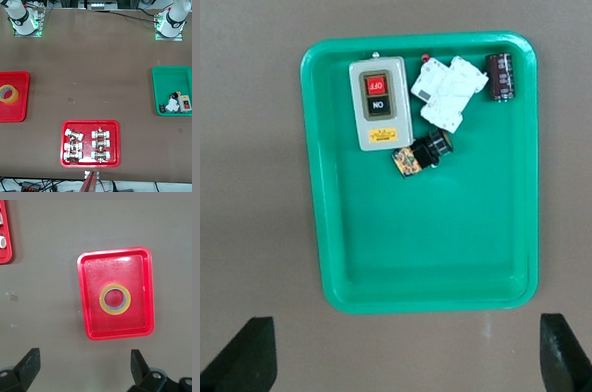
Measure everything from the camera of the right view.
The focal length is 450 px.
tool tip to the green tray at pixel (423, 254) along axis (centimetres): 39.7
